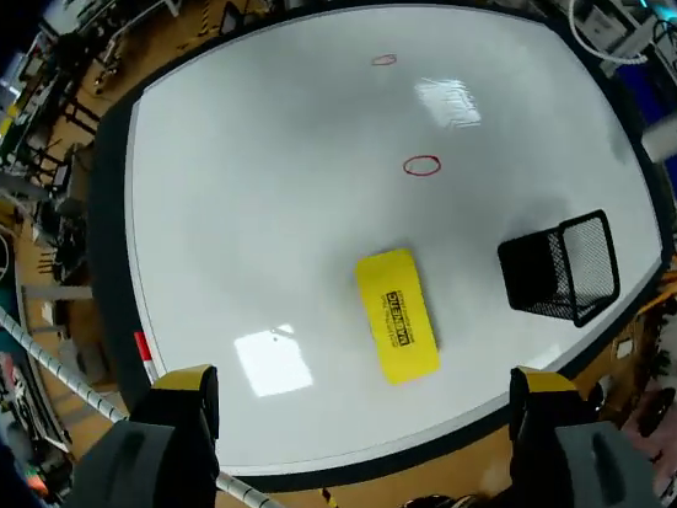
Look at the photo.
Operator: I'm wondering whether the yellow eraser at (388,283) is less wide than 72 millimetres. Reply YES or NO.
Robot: YES
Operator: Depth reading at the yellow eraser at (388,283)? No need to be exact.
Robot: 206 millimetres
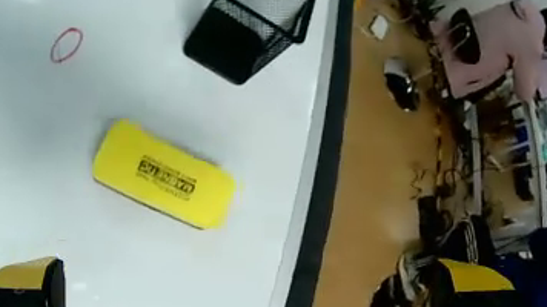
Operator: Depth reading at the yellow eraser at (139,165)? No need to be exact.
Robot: 227 millimetres
